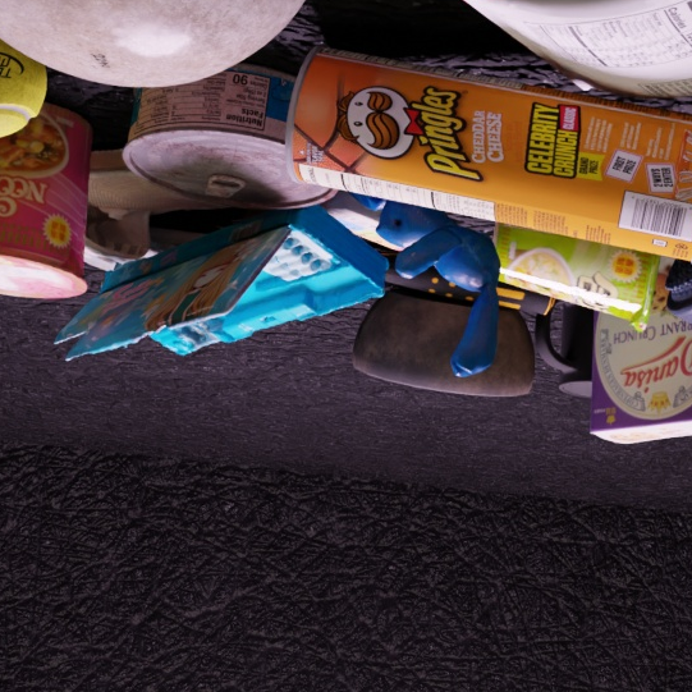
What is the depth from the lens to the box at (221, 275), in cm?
82.8
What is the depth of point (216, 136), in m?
0.690
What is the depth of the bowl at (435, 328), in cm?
103.9
